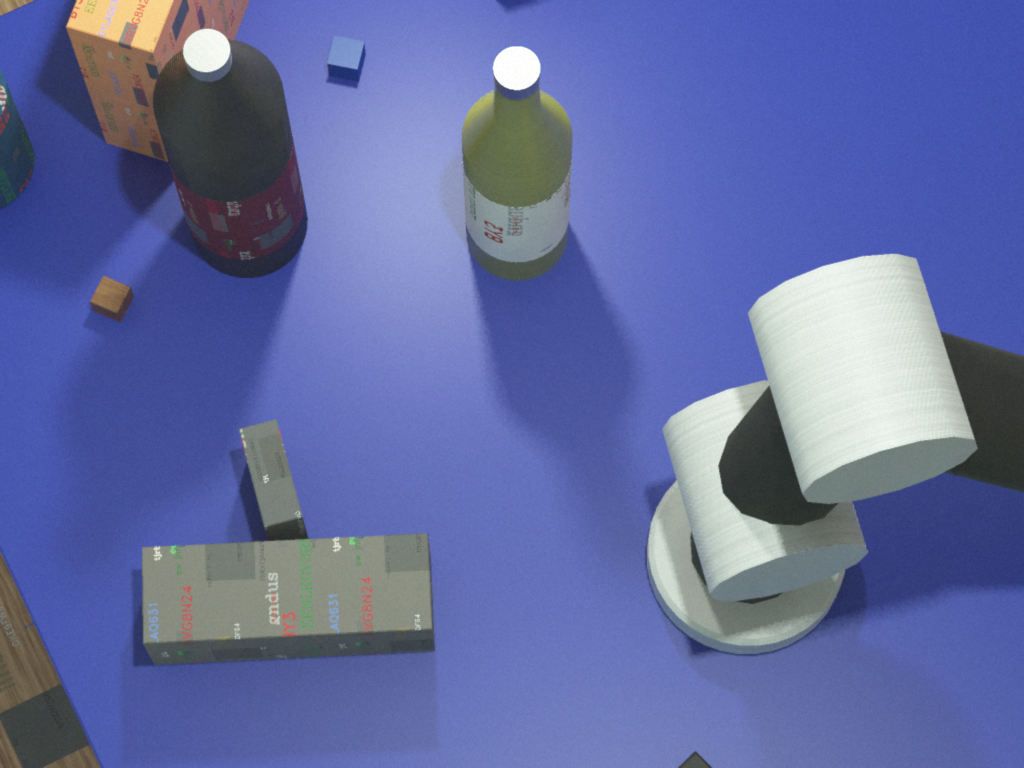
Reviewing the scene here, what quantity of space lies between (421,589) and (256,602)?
11.4 cm

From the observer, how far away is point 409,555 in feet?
6.75

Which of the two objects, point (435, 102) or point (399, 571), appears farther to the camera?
point (435, 102)

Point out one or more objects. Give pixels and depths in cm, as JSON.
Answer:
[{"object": "box", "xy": [273, 482], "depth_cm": 206.9}, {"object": "cube", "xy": [112, 299], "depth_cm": 216.4}]

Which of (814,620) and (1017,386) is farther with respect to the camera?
(814,620)

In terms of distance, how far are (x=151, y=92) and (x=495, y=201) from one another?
260 millimetres

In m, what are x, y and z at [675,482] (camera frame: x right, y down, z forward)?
(0.116, 0.070, 2.111)

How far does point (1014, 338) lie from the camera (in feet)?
7.14

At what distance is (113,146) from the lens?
2.23 meters

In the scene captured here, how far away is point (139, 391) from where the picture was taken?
2166 millimetres

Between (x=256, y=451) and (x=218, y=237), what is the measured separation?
16.0cm

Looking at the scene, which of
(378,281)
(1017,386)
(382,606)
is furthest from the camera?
(378,281)

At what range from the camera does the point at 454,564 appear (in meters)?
2.13

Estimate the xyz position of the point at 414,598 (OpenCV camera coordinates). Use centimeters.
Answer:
(-6.7, 14.8, 204.7)

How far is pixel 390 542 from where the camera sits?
2.06 m

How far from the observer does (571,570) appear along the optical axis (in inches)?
83.64

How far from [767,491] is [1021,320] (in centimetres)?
40.7

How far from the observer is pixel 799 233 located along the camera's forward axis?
2.20m
